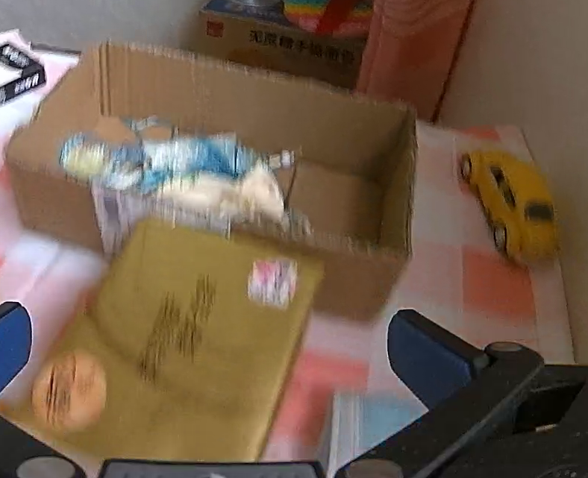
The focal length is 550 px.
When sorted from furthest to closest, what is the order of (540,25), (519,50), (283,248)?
(519,50)
(540,25)
(283,248)

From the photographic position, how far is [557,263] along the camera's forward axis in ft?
1.263

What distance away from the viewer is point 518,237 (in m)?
0.369

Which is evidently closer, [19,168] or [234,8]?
[19,168]

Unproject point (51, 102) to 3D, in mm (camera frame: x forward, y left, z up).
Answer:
(310, 147, 82)

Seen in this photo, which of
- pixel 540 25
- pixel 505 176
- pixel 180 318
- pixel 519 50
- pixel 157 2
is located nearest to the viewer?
pixel 180 318

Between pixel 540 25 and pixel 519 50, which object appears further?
pixel 519 50

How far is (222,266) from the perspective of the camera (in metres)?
0.255

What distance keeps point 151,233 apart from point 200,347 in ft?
0.229

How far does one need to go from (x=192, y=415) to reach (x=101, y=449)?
0.120 ft

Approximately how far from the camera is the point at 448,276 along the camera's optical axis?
36.0cm

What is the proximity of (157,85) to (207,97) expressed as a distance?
0.038 meters

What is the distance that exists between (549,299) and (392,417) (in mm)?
173

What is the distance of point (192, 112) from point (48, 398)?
0.250m

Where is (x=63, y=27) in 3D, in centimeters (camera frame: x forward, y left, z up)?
(132.4, 61.3, 56.7)

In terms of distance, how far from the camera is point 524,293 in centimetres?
36.0

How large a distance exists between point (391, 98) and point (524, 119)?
39.0 cm

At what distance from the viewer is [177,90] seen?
380 mm

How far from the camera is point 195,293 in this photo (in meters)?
0.242

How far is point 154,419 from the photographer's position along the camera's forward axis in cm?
19.8

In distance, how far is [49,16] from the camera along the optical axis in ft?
4.274

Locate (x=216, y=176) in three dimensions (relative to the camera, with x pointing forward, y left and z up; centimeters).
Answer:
(34.8, 4.9, 4.0)
